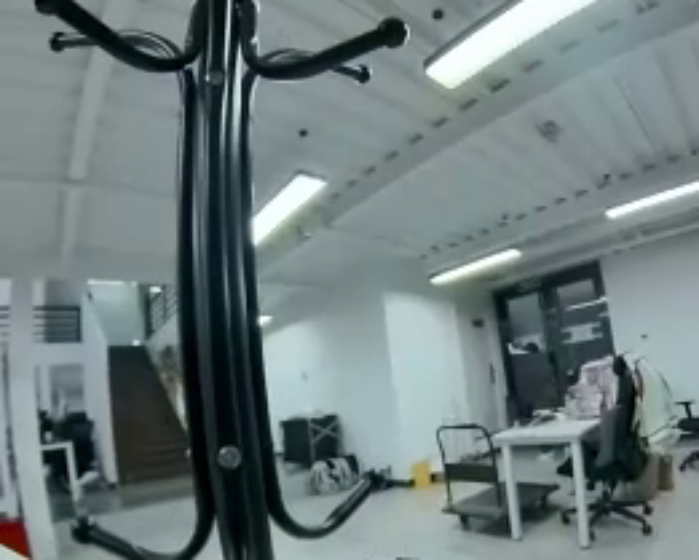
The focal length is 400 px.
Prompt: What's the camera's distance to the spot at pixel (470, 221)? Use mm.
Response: 4390 millimeters.

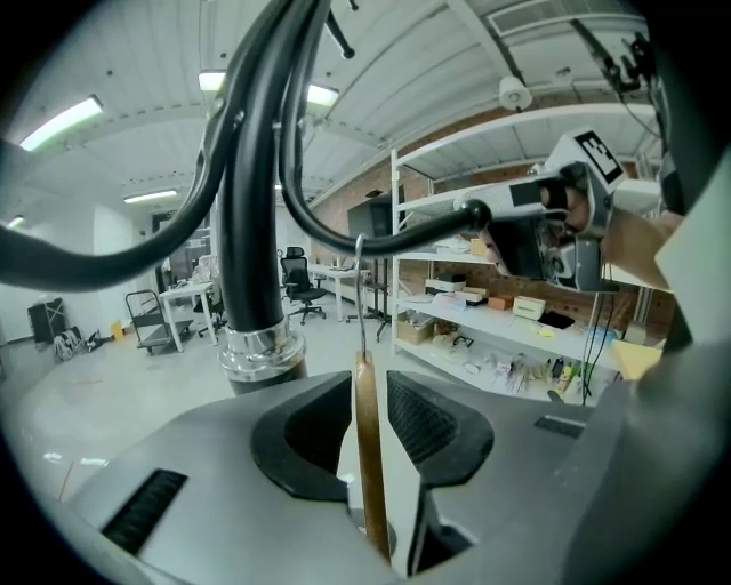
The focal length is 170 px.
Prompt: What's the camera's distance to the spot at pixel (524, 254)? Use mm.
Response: 138 millimeters.

